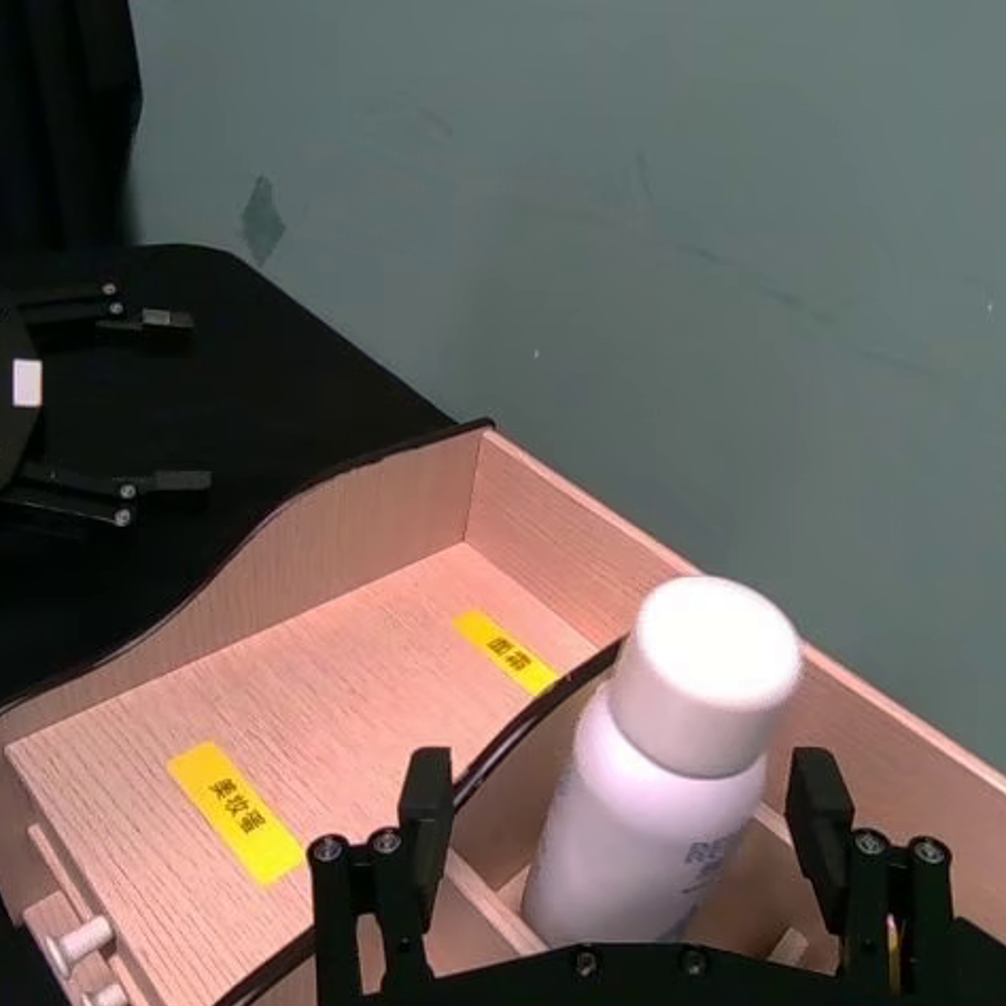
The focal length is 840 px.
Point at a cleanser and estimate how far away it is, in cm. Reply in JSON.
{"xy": [675, 784], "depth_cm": 16.9}
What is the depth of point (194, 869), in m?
0.21
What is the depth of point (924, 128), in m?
0.34
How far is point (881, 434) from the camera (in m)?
0.39
